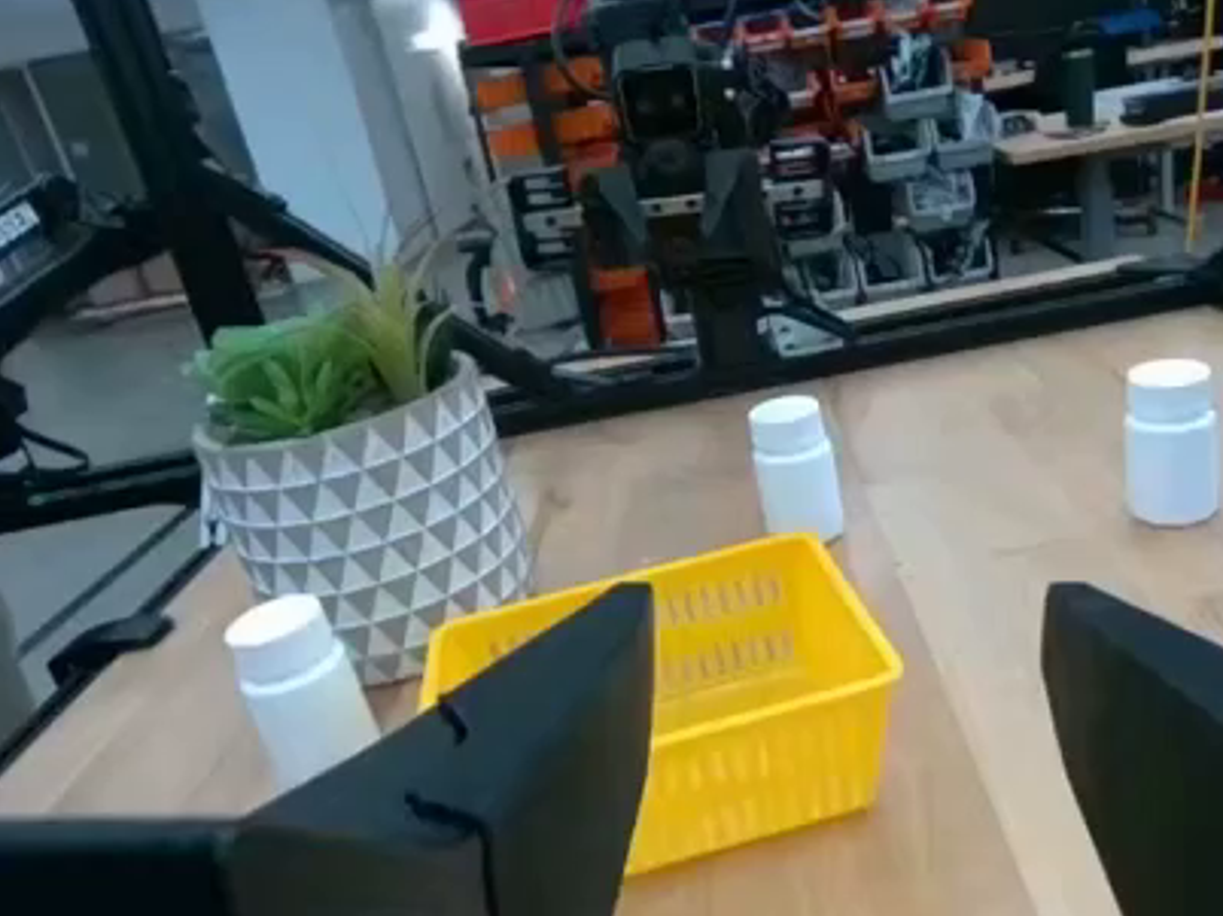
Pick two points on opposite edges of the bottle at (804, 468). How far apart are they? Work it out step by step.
True span ~ 3.8 cm
Edge pixels: (759, 475), (834, 465)
Span in pixels = sqrt((834 - 759)**2 + (475 - 465)**2) = 76 px
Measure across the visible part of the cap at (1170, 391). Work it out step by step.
True span ~ 3.4 cm
Edge pixels: (1130, 391), (1212, 391)
Span in pixels = 1212 - 1130 = 82 px
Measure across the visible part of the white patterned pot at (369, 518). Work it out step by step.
True span ~ 11.9 cm
Edge pixels: (247, 570), (513, 495)
Span in pixels = sqrt((513 - 247)**2 + (570 - 495)**2) = 276 px
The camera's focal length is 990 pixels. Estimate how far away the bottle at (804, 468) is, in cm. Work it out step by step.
Distance from the camera = focal length * true span / span in pixels = 990 * 3.8 / 76 = 49.5 cm
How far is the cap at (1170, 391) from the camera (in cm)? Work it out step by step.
Distance from the camera = focal length * true span / span in pixels = 990 * 3.4 / 82 = 41.0 cm
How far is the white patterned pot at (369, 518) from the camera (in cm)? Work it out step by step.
Distance from the camera = focal length * true span / span in pixels = 990 * 11.9 / 276 = 42.7 cm
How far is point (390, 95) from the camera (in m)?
5.117
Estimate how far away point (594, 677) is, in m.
0.080
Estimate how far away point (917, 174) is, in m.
2.238
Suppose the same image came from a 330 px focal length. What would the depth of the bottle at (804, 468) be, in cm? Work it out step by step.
Distance from the camera = focal length * true span / span in pixels = 330 * 3.8 / 76 = 16.5 cm
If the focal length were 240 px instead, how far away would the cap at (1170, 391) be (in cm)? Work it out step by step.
Distance from the camera = focal length * true span / span in pixels = 240 * 3.4 / 82 = 10.0 cm
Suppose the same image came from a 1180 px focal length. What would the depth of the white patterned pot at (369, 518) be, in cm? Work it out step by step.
Distance from the camera = focal length * true span / span in pixels = 1180 * 11.9 / 276 = 50.9 cm
